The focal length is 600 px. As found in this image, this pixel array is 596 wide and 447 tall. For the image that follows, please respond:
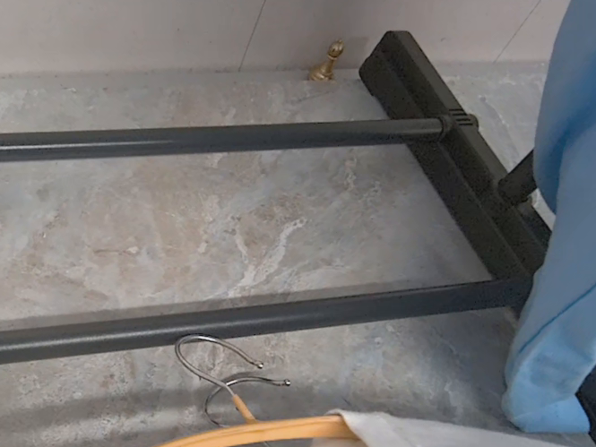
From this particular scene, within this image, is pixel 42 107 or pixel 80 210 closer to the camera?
pixel 80 210

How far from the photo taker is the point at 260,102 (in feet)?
1.90

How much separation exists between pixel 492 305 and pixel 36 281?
322 millimetres

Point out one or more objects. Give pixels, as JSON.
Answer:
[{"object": "yellow hanger", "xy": [215, 442]}]

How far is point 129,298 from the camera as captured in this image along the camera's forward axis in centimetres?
38.8

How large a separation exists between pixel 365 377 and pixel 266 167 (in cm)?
17.8

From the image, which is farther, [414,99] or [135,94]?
[414,99]

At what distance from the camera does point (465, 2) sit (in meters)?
0.70

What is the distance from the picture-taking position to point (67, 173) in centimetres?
42.9

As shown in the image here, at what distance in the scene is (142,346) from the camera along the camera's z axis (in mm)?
365

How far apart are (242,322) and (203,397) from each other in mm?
56

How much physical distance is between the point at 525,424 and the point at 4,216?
1.219ft

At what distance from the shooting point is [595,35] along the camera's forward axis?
1.455 feet

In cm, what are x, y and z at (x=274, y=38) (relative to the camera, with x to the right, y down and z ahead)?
(-3.0, -15.6, 61.7)

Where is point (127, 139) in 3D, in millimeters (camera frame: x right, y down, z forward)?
(-125, -61, 450)

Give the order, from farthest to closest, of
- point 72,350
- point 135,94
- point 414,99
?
1. point 414,99
2. point 135,94
3. point 72,350

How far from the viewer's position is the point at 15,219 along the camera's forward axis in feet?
1.26

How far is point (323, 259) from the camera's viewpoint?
0.49 metres
